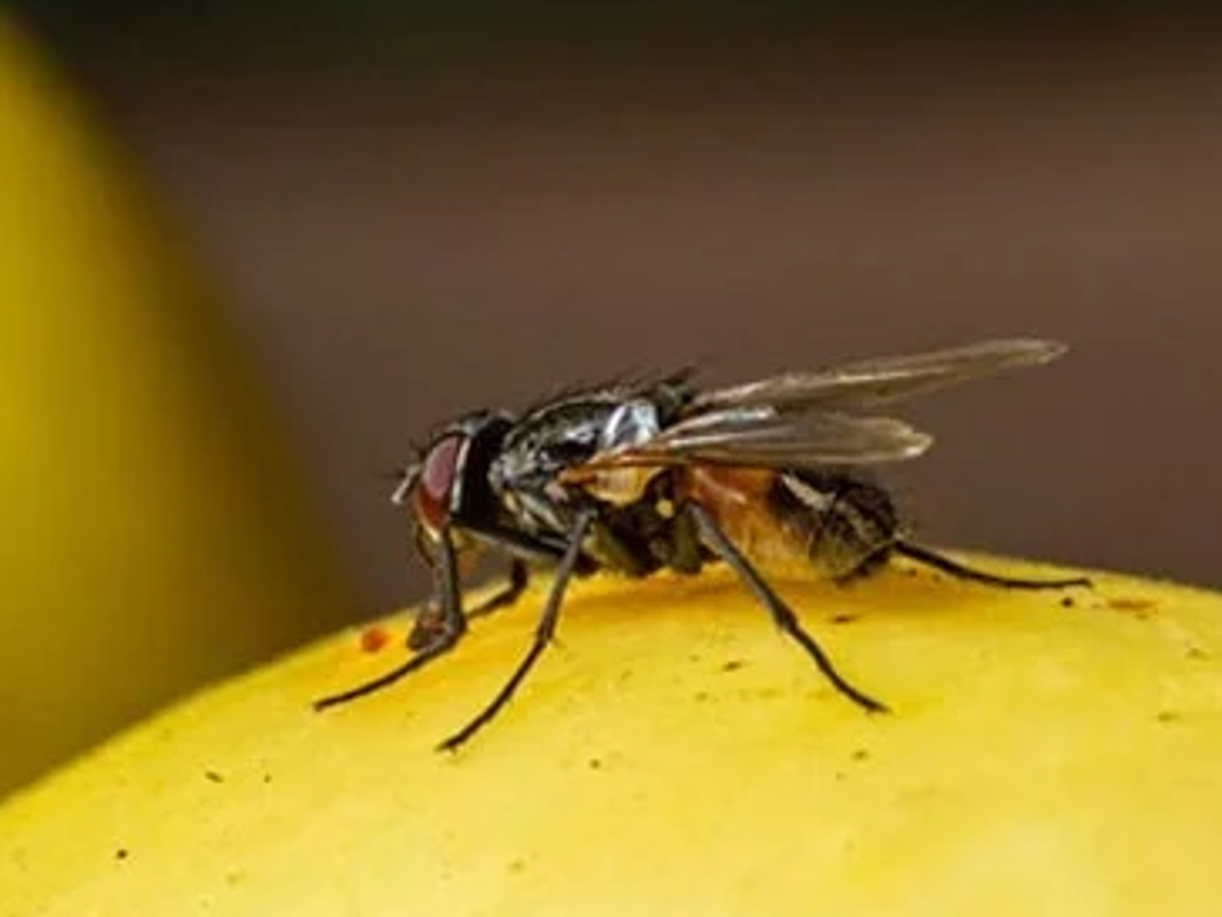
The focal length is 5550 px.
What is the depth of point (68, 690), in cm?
10.2
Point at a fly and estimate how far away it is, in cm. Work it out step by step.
Position in the image: (676, 495)
Edges: (421, 549), (1059, 354)
Span in the image = √((1059 − 421)² + (549 − 354)²) = 667 px
Actual span ≈ 1.0 cm
Depth = focal length × actual span ÷ span in the image = 5550 × 1.0 ÷ 667 = 8.3 cm
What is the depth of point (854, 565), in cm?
8.2
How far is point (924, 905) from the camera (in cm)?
7.2
